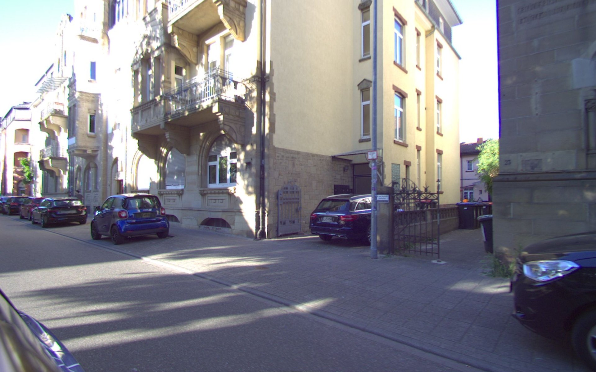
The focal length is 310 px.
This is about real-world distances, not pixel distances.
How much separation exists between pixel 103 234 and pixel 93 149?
1317 centimetres

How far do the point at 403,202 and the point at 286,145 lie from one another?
4868mm

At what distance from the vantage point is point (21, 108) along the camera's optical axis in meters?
49.3

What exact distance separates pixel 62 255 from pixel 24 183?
4938cm

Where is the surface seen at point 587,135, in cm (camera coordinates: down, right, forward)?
(-80, 481, 506)

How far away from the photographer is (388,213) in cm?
751

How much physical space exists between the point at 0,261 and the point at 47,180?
30.2m

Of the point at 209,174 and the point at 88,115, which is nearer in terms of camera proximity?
the point at 209,174

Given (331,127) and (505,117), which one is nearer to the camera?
(505,117)

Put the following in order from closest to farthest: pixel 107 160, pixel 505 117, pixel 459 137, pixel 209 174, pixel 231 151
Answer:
pixel 505 117
pixel 231 151
pixel 209 174
pixel 107 160
pixel 459 137

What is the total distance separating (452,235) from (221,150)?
9180 millimetres

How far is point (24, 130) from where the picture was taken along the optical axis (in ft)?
159

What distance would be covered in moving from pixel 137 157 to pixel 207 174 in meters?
7.42

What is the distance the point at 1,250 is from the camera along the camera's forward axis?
8723 millimetres

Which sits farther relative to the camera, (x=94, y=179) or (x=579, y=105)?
(x=94, y=179)

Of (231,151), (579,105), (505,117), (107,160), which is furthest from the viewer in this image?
(107,160)

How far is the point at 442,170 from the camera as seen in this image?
19.8 m

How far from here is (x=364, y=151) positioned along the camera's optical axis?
14.0 m

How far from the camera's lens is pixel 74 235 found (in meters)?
12.7

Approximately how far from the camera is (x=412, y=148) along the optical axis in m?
15.9

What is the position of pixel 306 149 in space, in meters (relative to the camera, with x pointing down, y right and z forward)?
(-1.29, 0.51, 11.79)

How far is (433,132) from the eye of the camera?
18817mm

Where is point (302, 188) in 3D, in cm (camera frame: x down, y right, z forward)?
(14, 34, 1155)
